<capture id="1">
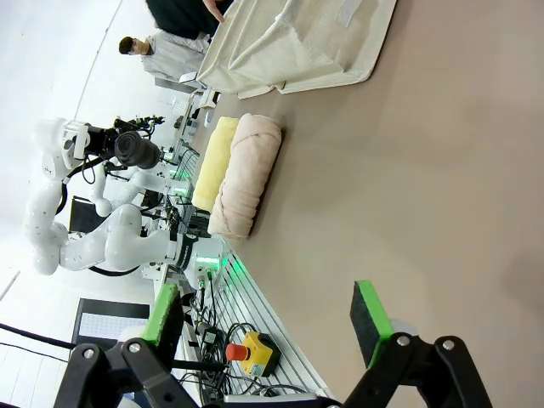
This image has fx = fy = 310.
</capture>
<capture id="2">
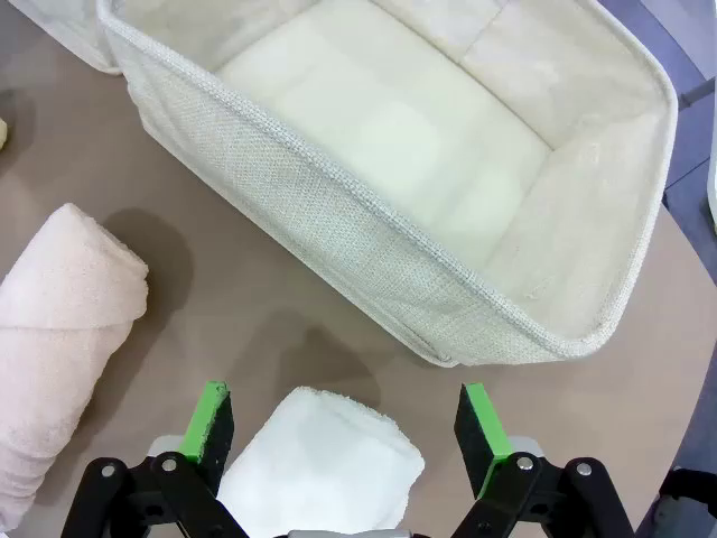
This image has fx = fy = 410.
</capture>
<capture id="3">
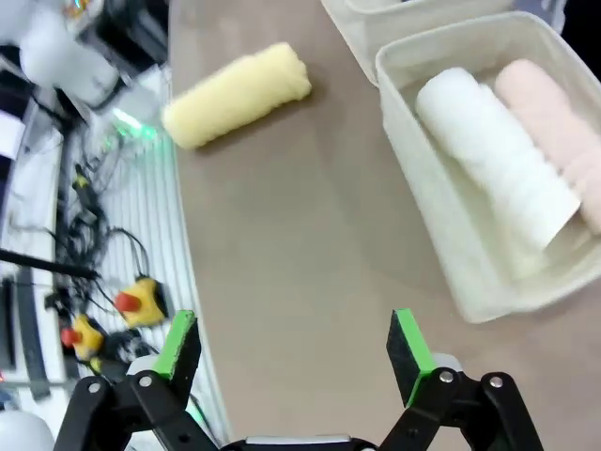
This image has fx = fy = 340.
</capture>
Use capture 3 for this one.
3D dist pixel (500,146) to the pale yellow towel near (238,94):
32.5 cm
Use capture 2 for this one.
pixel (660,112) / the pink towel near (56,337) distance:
37.1 cm
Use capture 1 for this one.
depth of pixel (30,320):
277.7 cm
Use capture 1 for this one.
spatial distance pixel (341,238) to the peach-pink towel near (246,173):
21.9 cm
